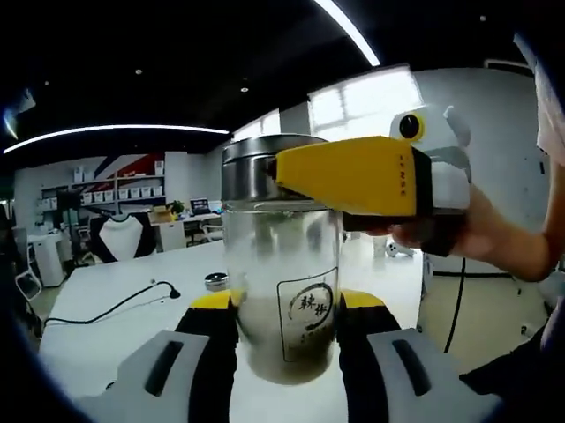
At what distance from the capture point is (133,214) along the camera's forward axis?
88.9 centimetres

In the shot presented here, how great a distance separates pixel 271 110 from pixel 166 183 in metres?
3.358

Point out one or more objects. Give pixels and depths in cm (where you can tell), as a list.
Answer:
- small round cap (215, 281): 33.9 cm
- white table (115, 300)
- clear glass seasoning bottle (281, 292)
- steel lid (255, 167): 6.9 cm

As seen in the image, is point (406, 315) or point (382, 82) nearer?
point (406, 315)

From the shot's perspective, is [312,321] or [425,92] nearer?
[312,321]

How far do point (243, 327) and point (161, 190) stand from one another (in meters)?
5.167

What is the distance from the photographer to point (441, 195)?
5.8 centimetres

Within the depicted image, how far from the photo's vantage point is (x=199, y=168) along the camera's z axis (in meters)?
4.968

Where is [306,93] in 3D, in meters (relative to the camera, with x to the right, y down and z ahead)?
(0.305, -1.884, 2.582)

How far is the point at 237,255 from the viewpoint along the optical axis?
8.0 cm

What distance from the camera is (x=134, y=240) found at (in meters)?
0.834

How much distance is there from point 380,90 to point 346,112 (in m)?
0.605

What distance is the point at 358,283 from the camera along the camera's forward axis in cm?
52.0

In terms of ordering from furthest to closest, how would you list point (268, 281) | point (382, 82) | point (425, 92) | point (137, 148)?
point (137, 148) > point (382, 82) > point (425, 92) > point (268, 281)

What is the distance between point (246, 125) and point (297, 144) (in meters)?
4.200

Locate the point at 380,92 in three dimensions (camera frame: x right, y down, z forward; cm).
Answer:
(121.2, -153.9, 186.4)

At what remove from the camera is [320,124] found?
2594 millimetres

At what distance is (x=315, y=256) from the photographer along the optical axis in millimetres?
75
